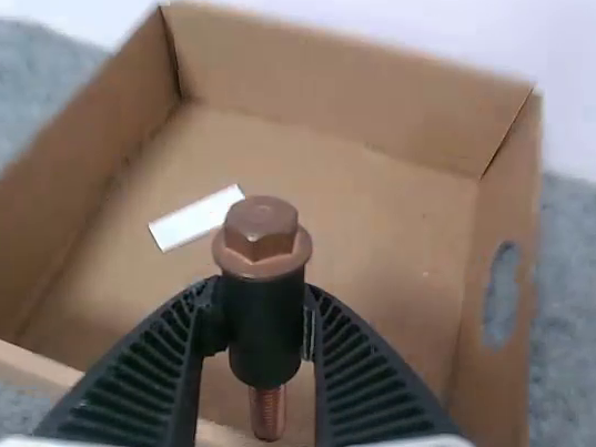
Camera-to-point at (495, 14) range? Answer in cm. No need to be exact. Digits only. 23
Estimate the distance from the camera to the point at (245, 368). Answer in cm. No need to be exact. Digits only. 13
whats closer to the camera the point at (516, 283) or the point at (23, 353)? point at (23, 353)
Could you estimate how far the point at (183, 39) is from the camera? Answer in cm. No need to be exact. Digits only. 26
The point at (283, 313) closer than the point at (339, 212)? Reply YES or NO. YES
